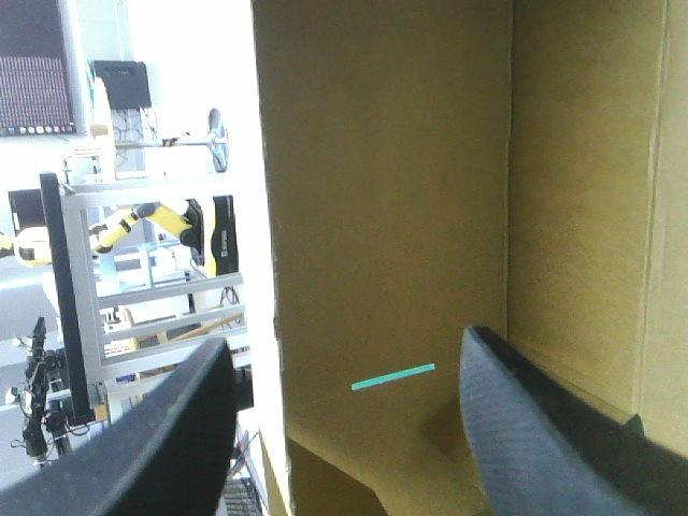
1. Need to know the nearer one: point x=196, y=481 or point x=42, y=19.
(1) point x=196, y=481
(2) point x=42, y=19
1
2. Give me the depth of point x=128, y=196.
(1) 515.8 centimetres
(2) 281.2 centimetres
2
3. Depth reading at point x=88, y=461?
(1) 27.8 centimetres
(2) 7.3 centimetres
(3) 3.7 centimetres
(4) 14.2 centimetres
2
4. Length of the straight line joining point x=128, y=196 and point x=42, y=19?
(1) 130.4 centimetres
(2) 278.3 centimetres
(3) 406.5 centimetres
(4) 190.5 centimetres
2
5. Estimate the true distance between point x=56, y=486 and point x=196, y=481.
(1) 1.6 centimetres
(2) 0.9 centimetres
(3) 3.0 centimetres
3
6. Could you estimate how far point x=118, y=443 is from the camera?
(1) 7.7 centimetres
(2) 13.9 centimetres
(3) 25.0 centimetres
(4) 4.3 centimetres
1
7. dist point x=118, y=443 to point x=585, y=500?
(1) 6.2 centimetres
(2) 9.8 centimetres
1
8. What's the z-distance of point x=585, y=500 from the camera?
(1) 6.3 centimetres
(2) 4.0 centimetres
1
